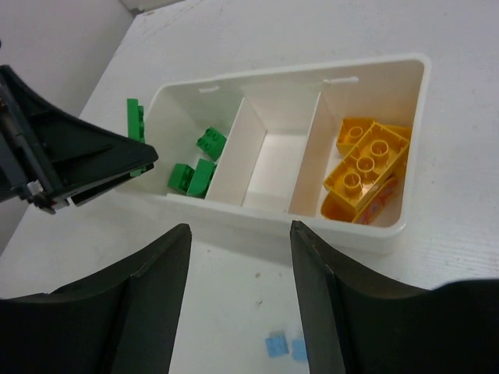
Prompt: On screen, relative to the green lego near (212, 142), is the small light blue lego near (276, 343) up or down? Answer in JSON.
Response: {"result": "down"}

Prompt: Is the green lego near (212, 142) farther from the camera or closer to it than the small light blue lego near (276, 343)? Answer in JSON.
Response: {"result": "farther"}

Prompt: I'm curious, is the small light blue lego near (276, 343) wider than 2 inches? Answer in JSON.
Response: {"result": false}

